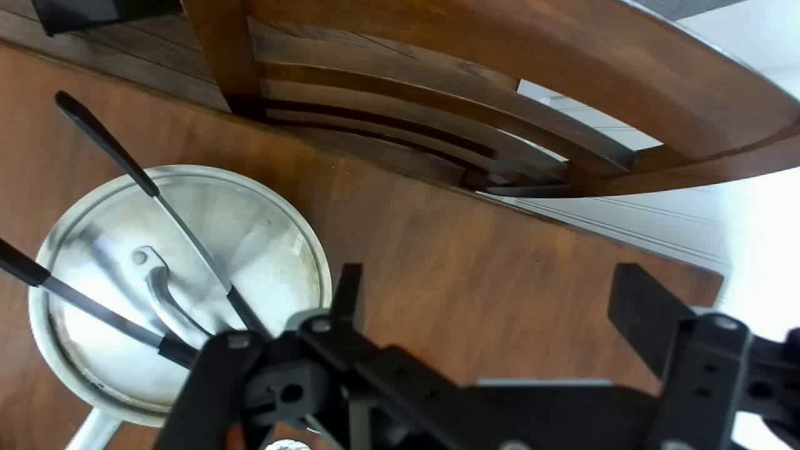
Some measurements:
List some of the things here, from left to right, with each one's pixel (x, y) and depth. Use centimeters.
black handled utensil: [20, 266]; 26.9 cm
silver metal pot lid: [275, 260]; 33.6 cm

